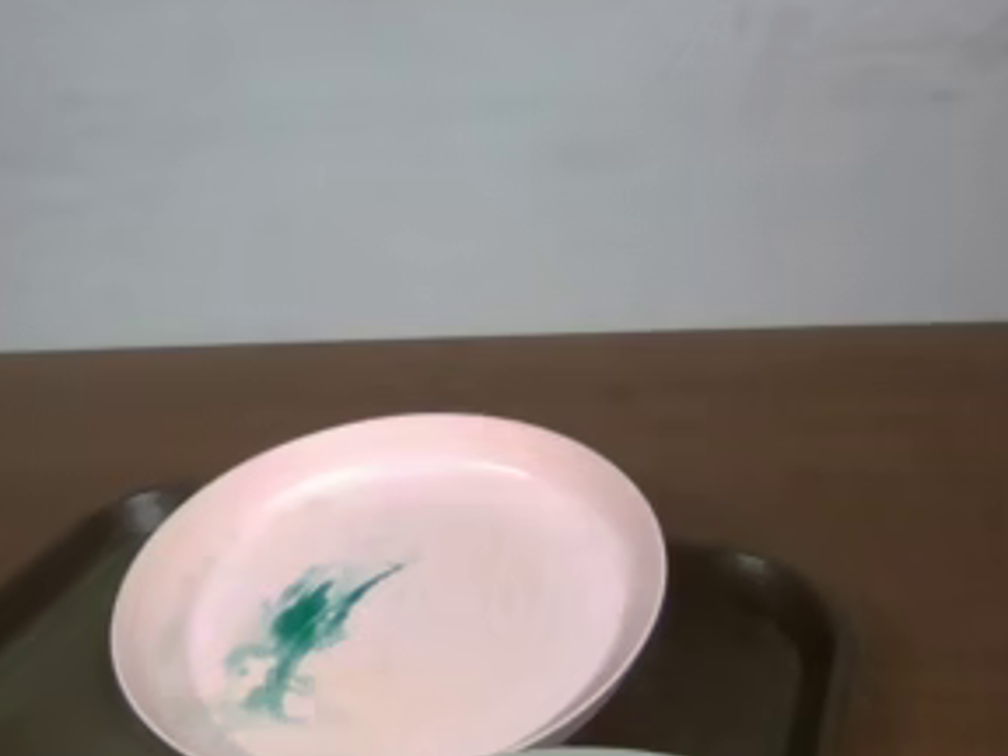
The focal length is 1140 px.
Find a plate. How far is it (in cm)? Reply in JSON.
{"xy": [390, 596], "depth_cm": 41.9}
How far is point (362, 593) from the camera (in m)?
0.423
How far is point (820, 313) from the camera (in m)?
0.586
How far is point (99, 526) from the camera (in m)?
0.502
